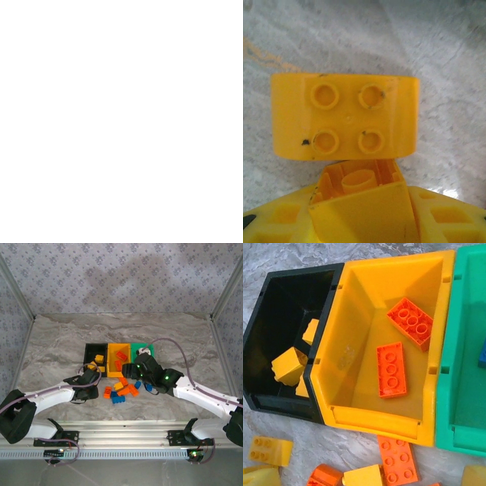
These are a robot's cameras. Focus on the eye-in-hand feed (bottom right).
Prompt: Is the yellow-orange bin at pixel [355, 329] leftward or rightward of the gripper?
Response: left

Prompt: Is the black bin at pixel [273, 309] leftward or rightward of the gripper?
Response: left

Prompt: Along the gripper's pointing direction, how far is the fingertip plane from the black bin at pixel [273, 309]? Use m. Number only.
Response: 0.275

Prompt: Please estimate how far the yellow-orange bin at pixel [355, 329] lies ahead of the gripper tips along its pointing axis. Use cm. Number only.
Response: 22.6

